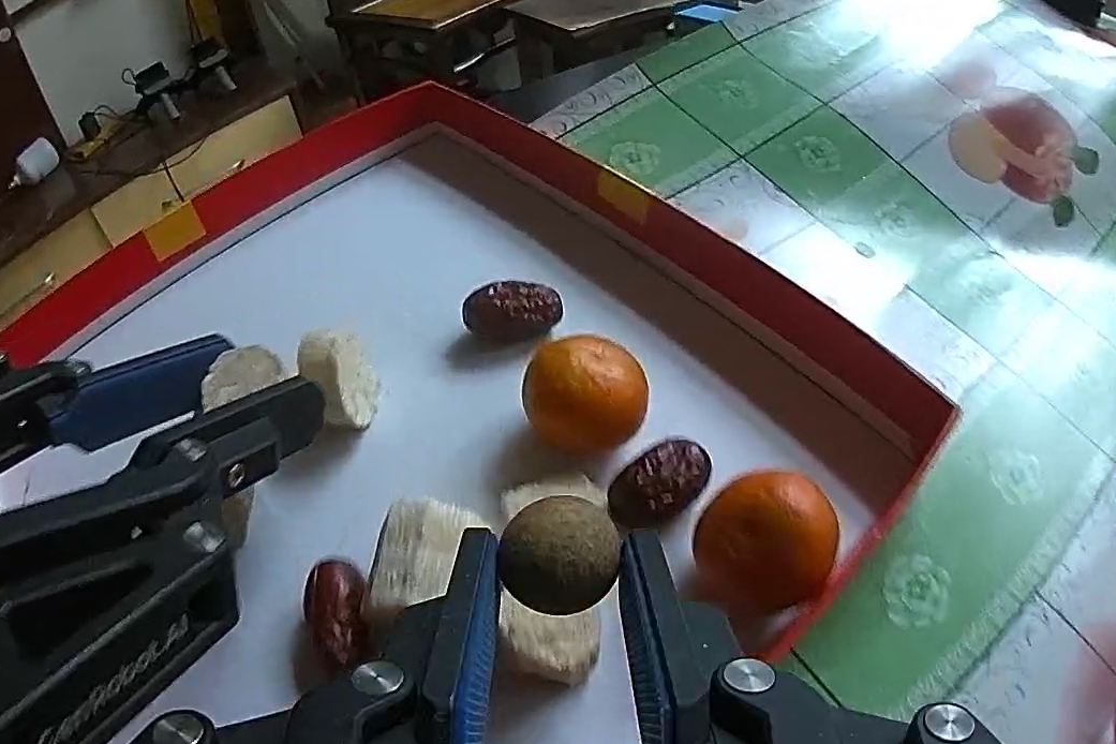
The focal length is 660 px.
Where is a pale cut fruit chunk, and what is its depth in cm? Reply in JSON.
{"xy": [329, 355], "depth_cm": 17.4}
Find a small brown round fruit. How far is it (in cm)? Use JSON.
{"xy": [562, 544], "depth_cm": 11.5}
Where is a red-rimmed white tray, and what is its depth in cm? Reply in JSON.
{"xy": [371, 224], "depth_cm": 26.0}
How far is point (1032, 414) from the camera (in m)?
0.185
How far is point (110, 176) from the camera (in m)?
1.318
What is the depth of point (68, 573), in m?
0.078
